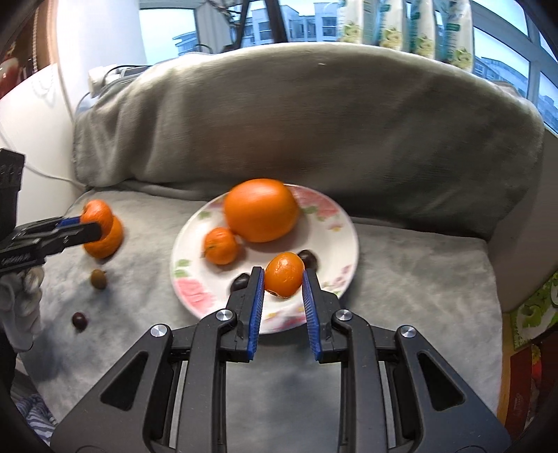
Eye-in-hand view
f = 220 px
depth check: the small kumquat at 284,274 vs the grey blanket at 314,115, which is farther
Answer in a sentence.
For the small kumquat at 284,274 versus the grey blanket at 314,115, the deeper object is the grey blanket.
Checking: how far is the small mandarin at 220,245 from my camera right now, in millimeters? No need to be exact. Answer in a sentence.
The z-distance from the camera to the small mandarin at 220,245 is 198 millimetres.
How far is point 398,228 from me, looking through this camera, in millimeters? No need to be exact. Tell me briefly.
Point 398,228 has a depth from the camera of 231 millimetres.
Roughly how much farther back than point 279,374 is point 251,63, in millimeters? No need to be exact. Answer in a sentence.
The front-to-back separation from point 279,374 back to point 251,63 is 26 millimetres.
Which one is more in the foreground, point 228,364 or the plate at 190,251? Answer in a sentence.
When point 228,364 and the plate at 190,251 are compared by distance to the camera, the closer is point 228,364.
What's the camera depth reading for point 258,296, in millimeters? No need to be exact. Answer in a sentence.
Relative to the camera, point 258,296 sits at a depth of 94 millimetres.
